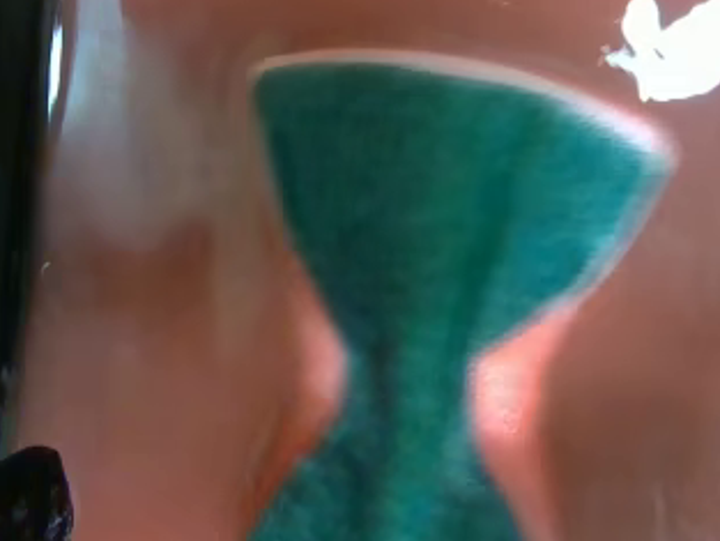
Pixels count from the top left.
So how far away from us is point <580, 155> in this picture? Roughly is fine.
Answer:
Approx. 4 in
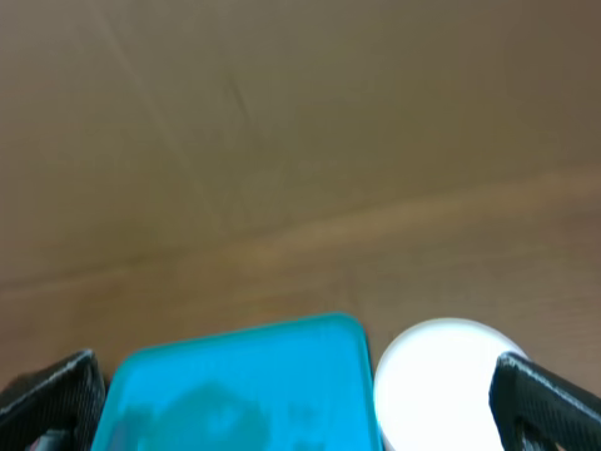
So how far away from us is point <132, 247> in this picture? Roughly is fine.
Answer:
Approx. 33 in
